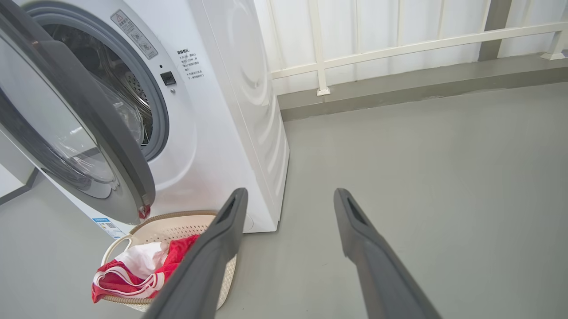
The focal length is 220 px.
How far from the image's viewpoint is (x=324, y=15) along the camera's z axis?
113.1 centimetres

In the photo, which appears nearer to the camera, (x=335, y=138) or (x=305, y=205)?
(x=305, y=205)

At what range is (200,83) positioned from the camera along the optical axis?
0.395m

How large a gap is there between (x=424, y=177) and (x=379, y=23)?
0.891 m

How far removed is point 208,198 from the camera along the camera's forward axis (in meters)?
0.580

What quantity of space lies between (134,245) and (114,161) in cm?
42.2

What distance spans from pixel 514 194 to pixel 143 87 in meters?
0.937

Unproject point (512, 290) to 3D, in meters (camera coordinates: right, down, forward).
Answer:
(0.446, 0.256, 0.392)

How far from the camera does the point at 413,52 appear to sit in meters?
1.138

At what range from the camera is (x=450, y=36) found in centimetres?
109.8

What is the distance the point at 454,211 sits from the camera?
0.562 metres

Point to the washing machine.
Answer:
[231, 110]

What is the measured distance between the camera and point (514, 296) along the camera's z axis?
384mm

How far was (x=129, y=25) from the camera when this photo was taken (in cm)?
36.5

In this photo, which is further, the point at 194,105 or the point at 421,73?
the point at 421,73

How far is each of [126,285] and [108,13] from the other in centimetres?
55.8

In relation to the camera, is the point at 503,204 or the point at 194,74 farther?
the point at 503,204

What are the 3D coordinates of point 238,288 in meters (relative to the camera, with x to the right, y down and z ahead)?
(-0.113, 0.329, 0.546)
